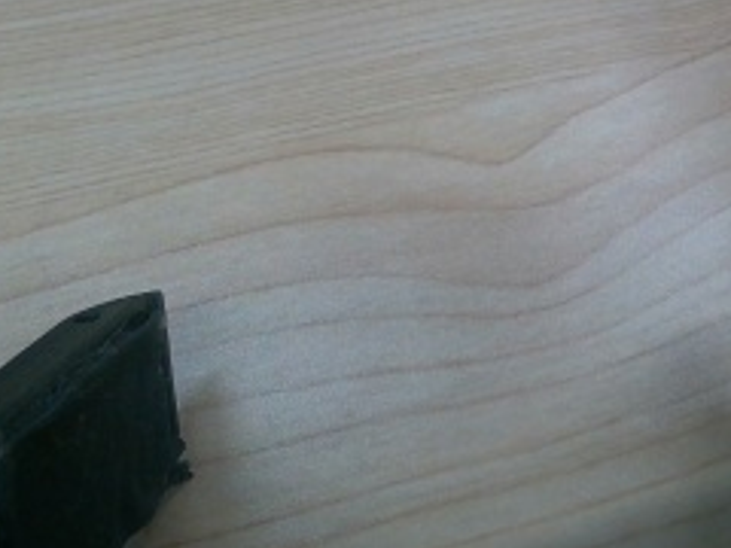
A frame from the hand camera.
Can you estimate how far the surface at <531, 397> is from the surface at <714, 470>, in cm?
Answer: Approximately 3.4cm.
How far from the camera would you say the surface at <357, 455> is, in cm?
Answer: Around 11.0cm.
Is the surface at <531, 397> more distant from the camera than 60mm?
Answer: yes
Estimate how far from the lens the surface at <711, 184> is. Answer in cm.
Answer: The surface at <711, 184> sits about 13.3cm away.
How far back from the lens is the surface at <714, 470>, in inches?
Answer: Estimated at 4.3in.
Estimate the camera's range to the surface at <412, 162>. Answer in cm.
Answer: It's 13.5cm away.
